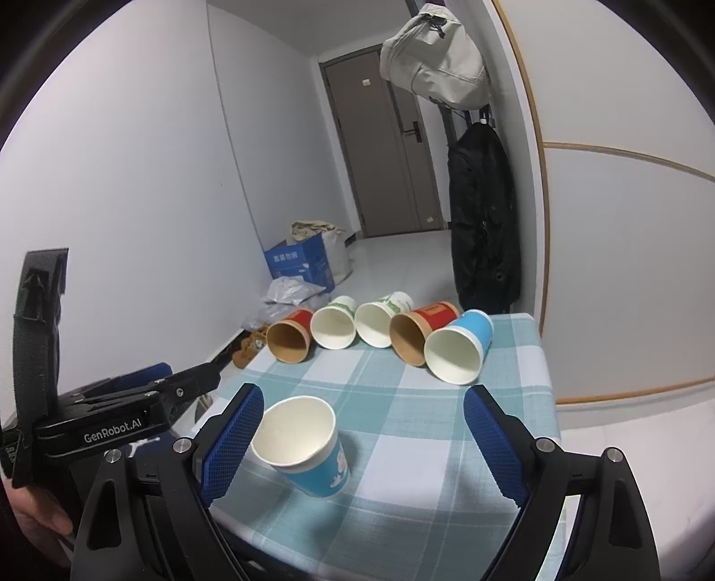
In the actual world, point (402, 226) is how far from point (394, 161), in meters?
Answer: 0.68m.
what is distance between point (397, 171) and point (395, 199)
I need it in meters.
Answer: 0.30m.
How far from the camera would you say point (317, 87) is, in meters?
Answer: 2.10m.
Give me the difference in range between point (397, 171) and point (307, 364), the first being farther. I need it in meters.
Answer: 2.02m.
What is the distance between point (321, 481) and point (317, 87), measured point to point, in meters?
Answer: 3.12m.
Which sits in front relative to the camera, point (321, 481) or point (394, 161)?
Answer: Point (321, 481).
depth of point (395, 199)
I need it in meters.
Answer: 2.60m.
